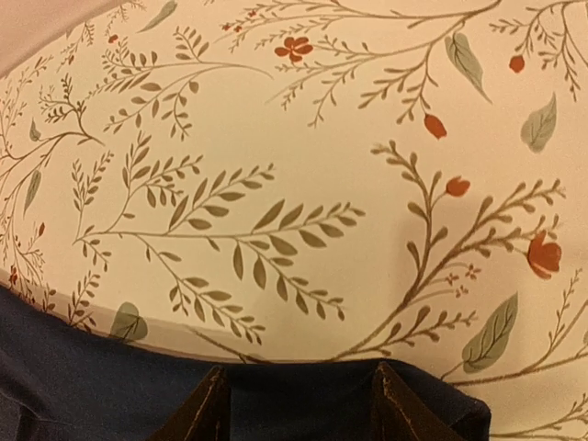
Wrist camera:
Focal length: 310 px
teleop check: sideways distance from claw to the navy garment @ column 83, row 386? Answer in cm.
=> 11.1cm left
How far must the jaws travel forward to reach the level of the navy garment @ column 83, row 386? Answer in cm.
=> About 1.0cm
